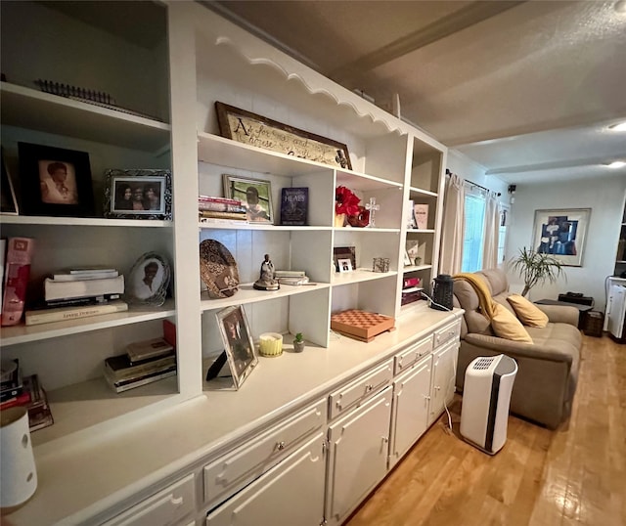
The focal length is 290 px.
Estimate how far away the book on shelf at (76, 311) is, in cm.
82.5
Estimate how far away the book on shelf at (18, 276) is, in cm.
76.7
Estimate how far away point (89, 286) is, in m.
0.863
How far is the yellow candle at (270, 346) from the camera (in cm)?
139.0
